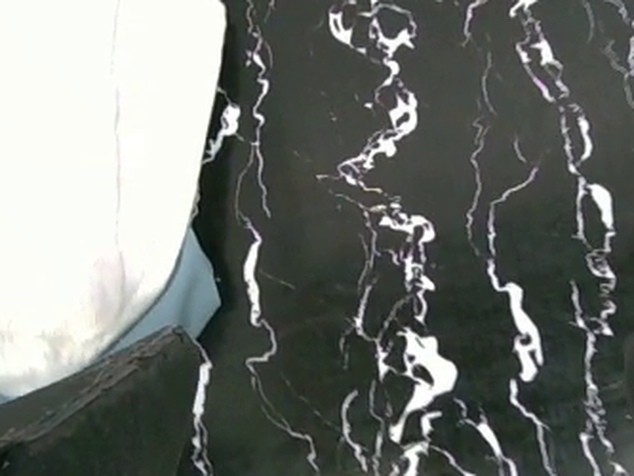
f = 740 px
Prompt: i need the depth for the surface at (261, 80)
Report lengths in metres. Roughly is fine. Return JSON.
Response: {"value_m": 0.47}

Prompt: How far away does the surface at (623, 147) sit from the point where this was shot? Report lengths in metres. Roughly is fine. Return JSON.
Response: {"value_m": 0.40}

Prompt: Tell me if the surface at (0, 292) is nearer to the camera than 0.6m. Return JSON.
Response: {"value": true}

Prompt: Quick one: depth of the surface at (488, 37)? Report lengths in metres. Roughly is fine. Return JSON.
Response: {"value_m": 0.44}

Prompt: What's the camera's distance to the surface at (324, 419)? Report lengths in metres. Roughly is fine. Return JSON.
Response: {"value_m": 0.39}

